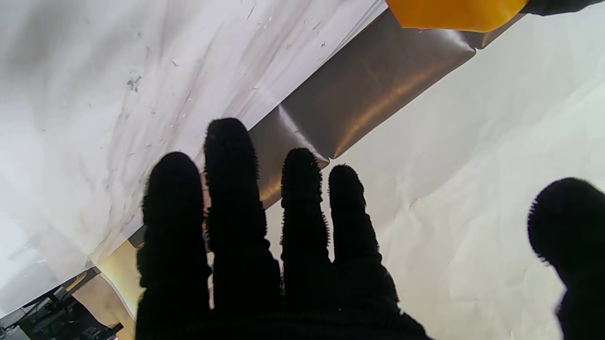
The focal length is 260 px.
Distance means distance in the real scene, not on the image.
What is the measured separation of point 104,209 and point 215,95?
25.6 centimetres

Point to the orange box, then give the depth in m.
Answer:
(454,14), 0.209 m

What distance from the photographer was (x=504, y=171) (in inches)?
21.67

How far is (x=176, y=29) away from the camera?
0.188 metres

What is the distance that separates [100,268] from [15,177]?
666 mm

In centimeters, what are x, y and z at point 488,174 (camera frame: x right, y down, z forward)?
(40.4, 0.9, 55.5)

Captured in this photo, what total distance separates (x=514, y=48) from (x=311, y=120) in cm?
44.6

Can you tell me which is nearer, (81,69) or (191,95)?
(81,69)

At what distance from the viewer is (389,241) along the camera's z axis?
58.9 centimetres

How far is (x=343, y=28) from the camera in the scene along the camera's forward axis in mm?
450

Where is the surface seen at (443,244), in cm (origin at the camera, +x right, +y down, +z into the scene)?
(31.8, 16.6, 57.8)

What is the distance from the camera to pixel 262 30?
0.888 feet

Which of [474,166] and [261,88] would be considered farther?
[474,166]

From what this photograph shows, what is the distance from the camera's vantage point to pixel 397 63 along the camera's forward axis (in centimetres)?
55.6

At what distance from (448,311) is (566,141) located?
44.7 centimetres

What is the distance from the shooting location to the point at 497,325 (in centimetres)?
57.5

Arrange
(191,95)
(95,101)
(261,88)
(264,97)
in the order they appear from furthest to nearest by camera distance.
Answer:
(264,97)
(261,88)
(191,95)
(95,101)

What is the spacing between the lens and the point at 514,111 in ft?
1.759
